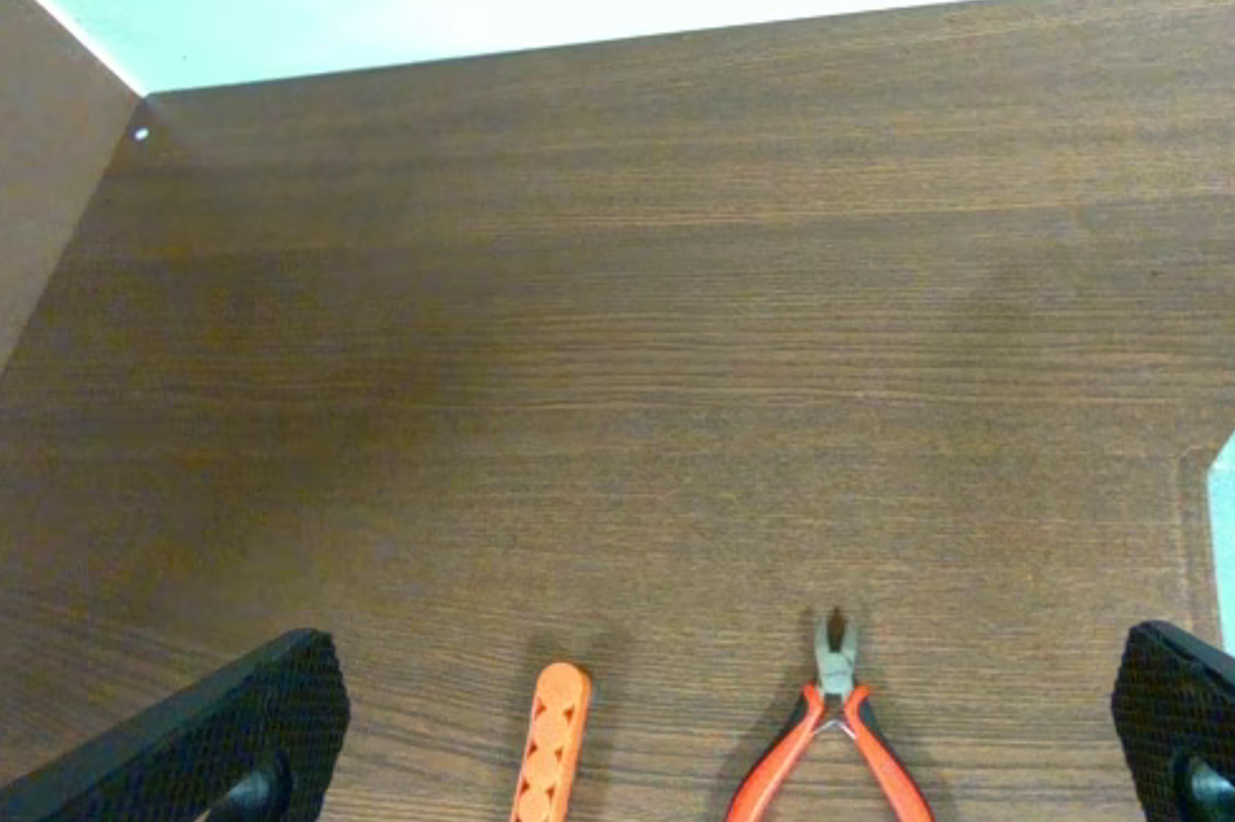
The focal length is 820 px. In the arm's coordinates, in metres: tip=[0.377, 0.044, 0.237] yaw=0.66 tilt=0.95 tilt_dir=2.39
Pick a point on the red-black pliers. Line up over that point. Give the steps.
Red-black pliers: pixel (830, 692)
Where the gripper would land: (868, 761)
Gap right in the image ≈ -0.013 m
Gap up in the image ≈ 0.024 m
Image right, in the arm's axes = (cos(yaw), sin(yaw)) = (cos(0.66), sin(0.66)) = (0.790, 0.613)
Image up, in the arm's axes = (-sin(yaw), cos(yaw)) = (-0.613, 0.790)
Move = gap right · image right + gap up · image up = -0.013 · (0.790, 0.613) + 0.024 · (-0.613, 0.790) = (-0.025, 0.011) m
Target = tip + move = (0.377, 0.044) + (-0.025, 0.011) = (0.352, 0.055) m
Distance to move = √((-0.025)² + 0.011²) = 0.027 m
Lined up before the move (within 0.02 m)? 0.027 ≥ 0.02, so no
